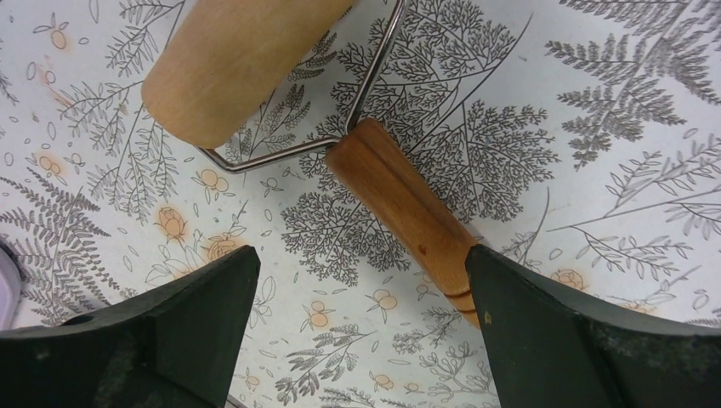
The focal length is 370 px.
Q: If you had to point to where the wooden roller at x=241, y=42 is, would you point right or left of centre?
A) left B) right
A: A)
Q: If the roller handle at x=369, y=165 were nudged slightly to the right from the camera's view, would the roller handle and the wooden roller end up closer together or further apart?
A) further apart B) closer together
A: A)
